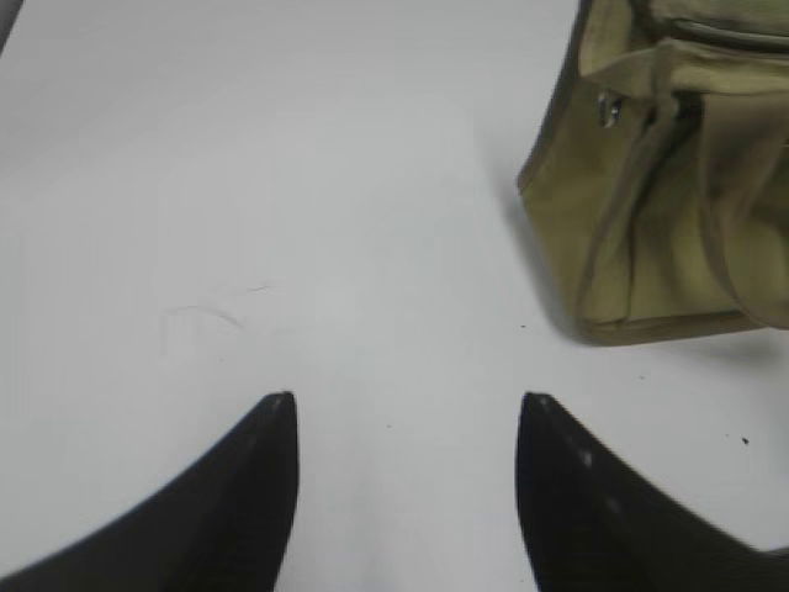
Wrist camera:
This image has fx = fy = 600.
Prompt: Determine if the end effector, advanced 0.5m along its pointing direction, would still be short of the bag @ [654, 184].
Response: no

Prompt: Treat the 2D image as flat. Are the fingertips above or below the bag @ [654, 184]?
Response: below

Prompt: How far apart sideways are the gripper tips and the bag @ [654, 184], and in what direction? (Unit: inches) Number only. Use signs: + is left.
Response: -5.4

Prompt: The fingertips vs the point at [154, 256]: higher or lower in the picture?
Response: lower

